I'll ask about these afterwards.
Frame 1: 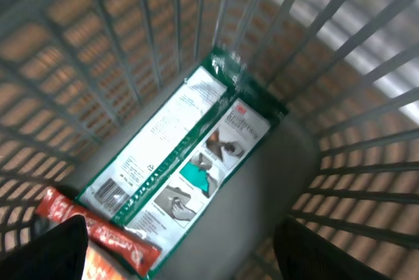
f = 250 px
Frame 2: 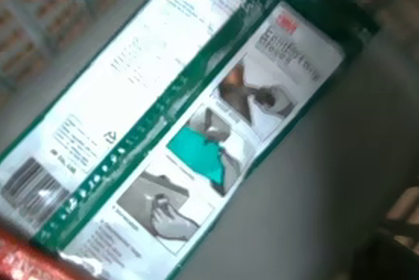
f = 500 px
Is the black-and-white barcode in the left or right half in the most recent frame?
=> left
